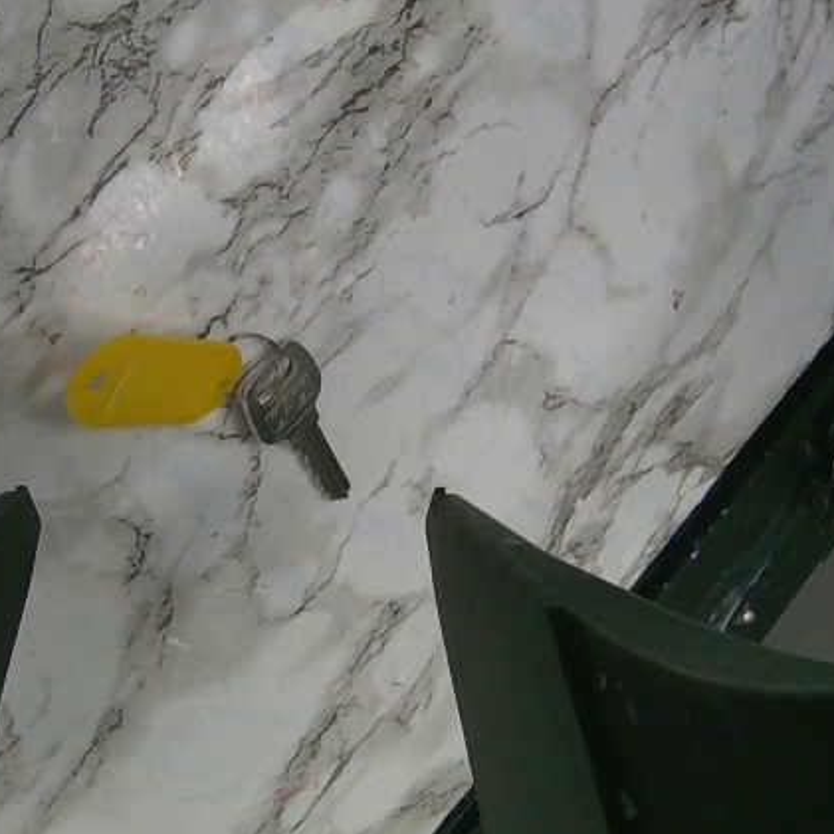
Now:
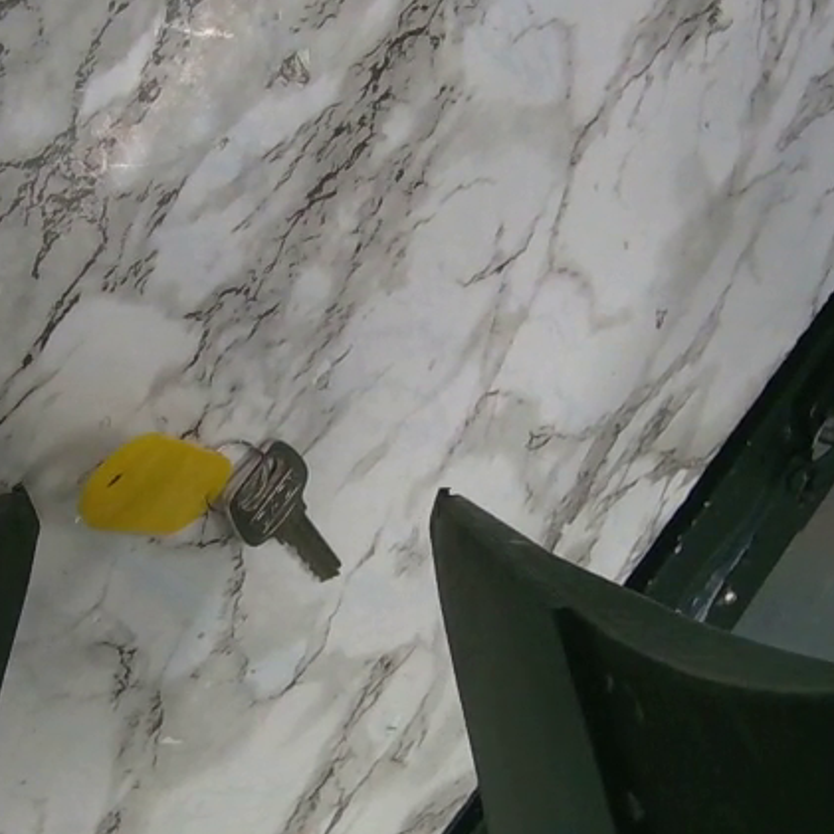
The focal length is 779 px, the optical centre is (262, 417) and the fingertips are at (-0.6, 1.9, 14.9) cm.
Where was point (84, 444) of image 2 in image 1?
[120, 308]
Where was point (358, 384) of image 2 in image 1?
[380, 304]
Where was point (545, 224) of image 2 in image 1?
[565, 180]
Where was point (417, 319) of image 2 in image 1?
[439, 250]
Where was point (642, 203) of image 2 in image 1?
[660, 177]
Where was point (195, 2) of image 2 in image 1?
out of view
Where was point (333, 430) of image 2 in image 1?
[354, 346]
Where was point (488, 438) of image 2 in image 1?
[504, 388]
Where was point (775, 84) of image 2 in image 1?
[791, 83]
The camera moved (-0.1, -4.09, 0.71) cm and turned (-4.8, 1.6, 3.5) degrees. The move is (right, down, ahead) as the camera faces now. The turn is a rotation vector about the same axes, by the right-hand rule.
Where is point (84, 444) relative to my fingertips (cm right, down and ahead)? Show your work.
Same point in image 1: (120, 308)
Lens distortion: small
Corrected for the turn = (120, 308) rotated by (4.8, -1.6, -3.5) degrees = (87, 250)
Shift in y = 250 - 444 = -194 px
Pixels from centre = 250 - 417 = -167 px
Depth = (focal length * move down - pixels from centre * move ahead) / shift = (779 * (-4.09) - (-167) * 0.71) / (-194) = (-3186.11 - (-118.57)) / (-194) = -3067.54 / (-194) = 15.8 cm
Right of the camera = (x - centre x) * depth / focal length = (84 - 262) * 15.8 / 779 = -3.6 cm
Down from the camera = (y - centre y) * depth / focal length = (444 - 417) * 15.8 / 779 = 0.5 cm
From the fingertips = (right, down, depth) - fingertips = (-3.6, 0.5, 15.8) - (-0.6, 1.9, 14.9) = (-3.0, -1.4, 0.9) cm
Would closing now pinch that exact spot? no
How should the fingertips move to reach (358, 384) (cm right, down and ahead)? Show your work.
Same point in image 1: (380, 304)
Lens distortion: small
Corrected for the turn = (380, 304) rotated by (4.8, -1.6, -3.5) degrees = (350, 231)
Shift in y = 231 - 384 = -153 px
Pixels from centre = 231 - 417 = -186 px
Depth = (focal length * move down - pixels from centre * move ahead) / shift = (779 * (-4.09) - (-186) * 0.71) / (-153) = (-3186.11 - (-132.06)) / (-153) = -3054.05 / (-153) = 20.0 cm
Right of the camera = (x - centre x) * depth / focal length = (358 - 262) * 20.0 / 779 = 2.5 cm
Down from the camera = (y - centre y) * depth / focal length = (384 - 417) * 20.0 / 779 = -0.8 cm
From the fingertips = (right, down, depth) - fingertips = (2.5, -0.8, 20.0) - (-0.6, 1.9, 14.9) = (3.1, -2.7, 5.1) cm
Would closing now pinch that exact spot? no
